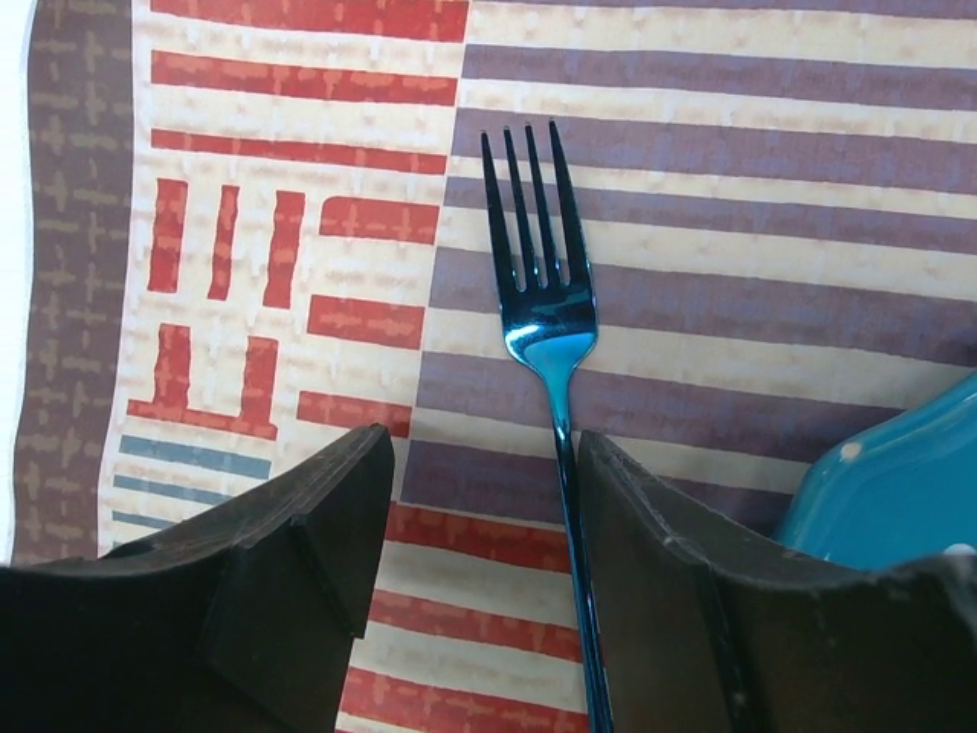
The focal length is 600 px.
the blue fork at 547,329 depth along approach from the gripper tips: 0.8 inches
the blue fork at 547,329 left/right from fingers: 0.7 inches to the right
